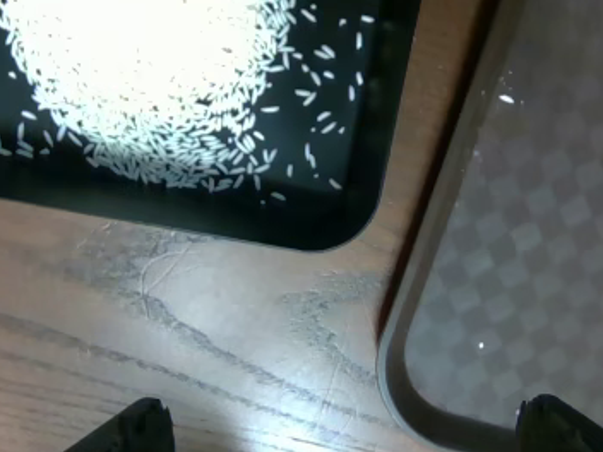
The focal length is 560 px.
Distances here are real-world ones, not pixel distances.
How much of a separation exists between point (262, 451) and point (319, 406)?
3.6 centimetres

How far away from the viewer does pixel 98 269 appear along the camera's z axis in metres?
0.25

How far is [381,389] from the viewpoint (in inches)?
10.05

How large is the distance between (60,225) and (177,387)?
9.0cm

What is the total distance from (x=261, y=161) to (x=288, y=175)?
0.51 inches

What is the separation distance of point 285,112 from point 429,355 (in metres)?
0.13

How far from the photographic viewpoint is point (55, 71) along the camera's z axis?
23.1 centimetres

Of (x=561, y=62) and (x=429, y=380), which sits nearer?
(x=561, y=62)

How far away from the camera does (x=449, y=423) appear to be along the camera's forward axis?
0.864ft

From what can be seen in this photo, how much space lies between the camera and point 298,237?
9.28 inches

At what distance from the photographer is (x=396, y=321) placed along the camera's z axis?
9.87 inches

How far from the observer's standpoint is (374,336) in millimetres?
260

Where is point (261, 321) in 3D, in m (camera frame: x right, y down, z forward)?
(-0.018, 0.044, 0.258)

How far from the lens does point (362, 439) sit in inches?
10.68

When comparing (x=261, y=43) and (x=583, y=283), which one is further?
(x=583, y=283)

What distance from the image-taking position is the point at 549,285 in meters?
0.25

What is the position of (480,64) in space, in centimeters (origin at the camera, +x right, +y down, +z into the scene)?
(7.6, -6.8, 23.0)

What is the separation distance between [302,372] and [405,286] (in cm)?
6.4

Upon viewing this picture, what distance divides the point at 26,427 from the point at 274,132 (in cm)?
18.1

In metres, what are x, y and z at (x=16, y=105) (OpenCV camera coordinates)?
(-0.115, -0.049, 0.234)

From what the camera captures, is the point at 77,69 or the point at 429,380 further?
the point at 429,380
